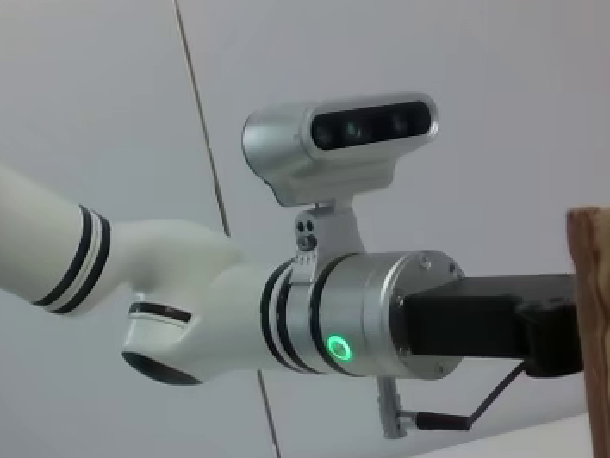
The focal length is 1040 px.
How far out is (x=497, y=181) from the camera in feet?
3.096

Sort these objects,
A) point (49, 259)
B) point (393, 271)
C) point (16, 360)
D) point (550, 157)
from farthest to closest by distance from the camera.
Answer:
point (550, 157)
point (16, 360)
point (49, 259)
point (393, 271)

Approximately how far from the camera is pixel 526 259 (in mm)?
949

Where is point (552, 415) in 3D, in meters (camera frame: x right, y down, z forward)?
(0.219, 0.167, 0.946)

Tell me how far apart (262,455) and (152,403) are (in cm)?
10.6

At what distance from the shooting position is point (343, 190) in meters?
0.531

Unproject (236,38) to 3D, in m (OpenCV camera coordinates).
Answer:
(-0.058, -0.160, 0.889)

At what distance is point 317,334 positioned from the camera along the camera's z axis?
0.516 metres

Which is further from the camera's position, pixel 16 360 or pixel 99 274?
pixel 16 360

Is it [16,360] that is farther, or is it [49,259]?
[16,360]

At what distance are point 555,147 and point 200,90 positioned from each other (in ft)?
1.051

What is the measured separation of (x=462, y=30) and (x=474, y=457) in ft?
1.204

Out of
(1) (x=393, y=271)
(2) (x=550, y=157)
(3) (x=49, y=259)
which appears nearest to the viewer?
(1) (x=393, y=271)

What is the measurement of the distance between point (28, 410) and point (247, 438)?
0.187 metres

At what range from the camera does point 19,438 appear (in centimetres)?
84.0

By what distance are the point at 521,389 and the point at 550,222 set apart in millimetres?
151

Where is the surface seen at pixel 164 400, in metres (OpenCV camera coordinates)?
(-0.118, 0.145, 0.868)

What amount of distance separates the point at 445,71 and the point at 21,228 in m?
0.493

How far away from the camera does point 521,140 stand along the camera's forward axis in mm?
949

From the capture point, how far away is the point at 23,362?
2.759ft

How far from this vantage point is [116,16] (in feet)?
2.837

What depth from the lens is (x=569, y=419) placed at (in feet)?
3.079

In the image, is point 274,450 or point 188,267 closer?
point 188,267
